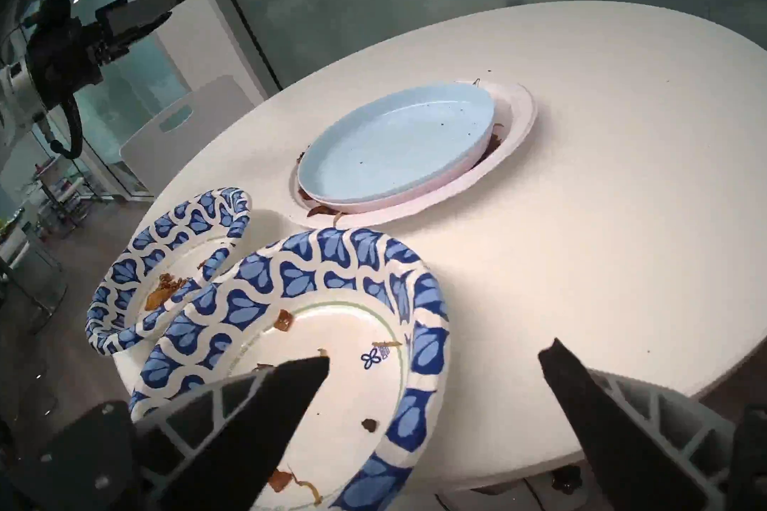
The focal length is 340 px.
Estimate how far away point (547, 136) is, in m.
0.290
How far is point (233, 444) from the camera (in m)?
0.069
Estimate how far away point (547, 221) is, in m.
0.222
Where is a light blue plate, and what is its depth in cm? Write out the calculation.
Position in the image: (404, 138)
Endpoints: (299, 180), (493, 105)
Span in the image = √((493 - 299)² + (180 - 105)²) = 208 px
Actual span ≈ 18.4 cm
Distance from the camera = focal length × actual span / span in the image = 340 × 18.4 / 208 = 30.1 cm
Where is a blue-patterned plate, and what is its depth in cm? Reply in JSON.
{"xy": [190, 240], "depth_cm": 33.6}
